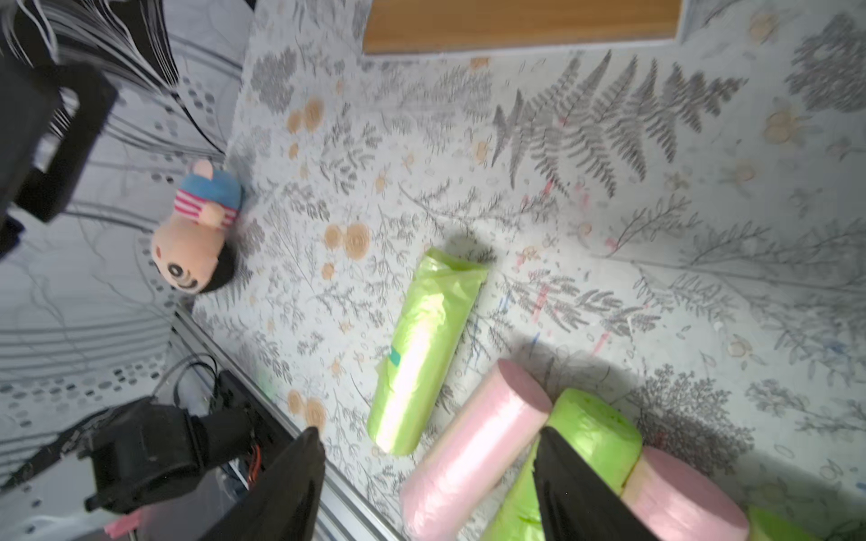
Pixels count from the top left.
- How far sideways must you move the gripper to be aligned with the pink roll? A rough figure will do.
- right by 30 millimetres
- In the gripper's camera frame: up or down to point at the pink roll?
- down
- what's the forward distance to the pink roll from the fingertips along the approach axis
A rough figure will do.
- 78 millimetres
